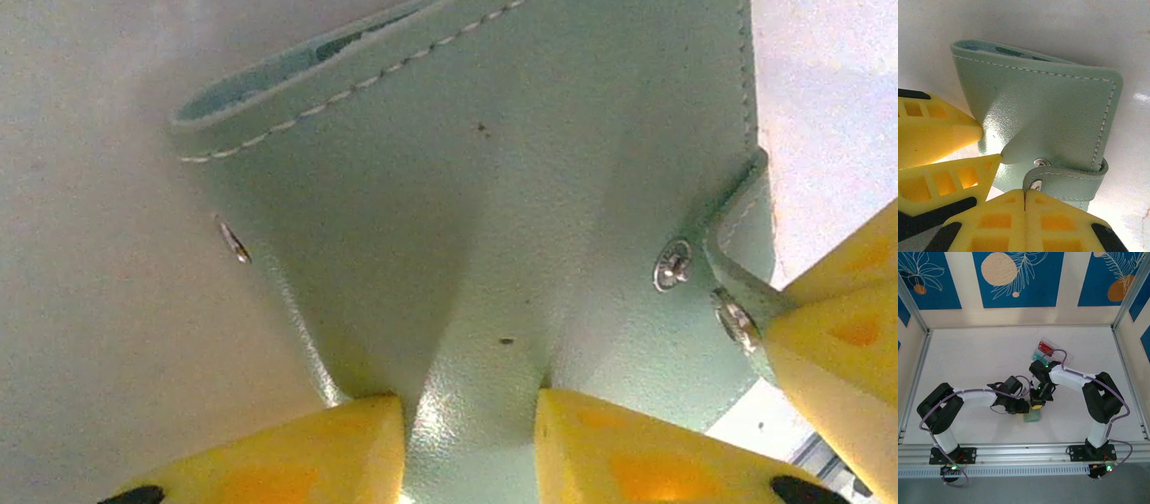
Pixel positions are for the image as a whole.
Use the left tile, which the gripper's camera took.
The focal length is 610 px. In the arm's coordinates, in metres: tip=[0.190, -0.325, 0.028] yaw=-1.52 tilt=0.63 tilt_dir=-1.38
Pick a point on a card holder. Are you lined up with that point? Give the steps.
Card holder: at (486, 135)
Where the gripper would land, going straight down: (466, 420)
Gap right in the image: about -0.002 m
Gap up in the image: about 0.047 m
Image right, in the arm's axes = (cos(yaw), sin(yaw)) = (cos(-1.52), sin(-1.52)) = (0.051, -0.999)
Image up, in the arm's axes = (-sin(yaw), cos(yaw)) = (0.999, 0.051)
Move = gap right * image right + gap up * image up = -0.002 * (0.051, -0.999) + 0.047 * (0.999, 0.051) = (0.047, 0.004) m
New position = tip + move = (0.190, -0.325) + (0.047, 0.004) = (0.237, -0.321) m
Length of the move = sqrt(0.047^2 + 0.004^2) = 0.047 m
Lined up (within 0.02 m)? 0.047 >= 0.02, so no
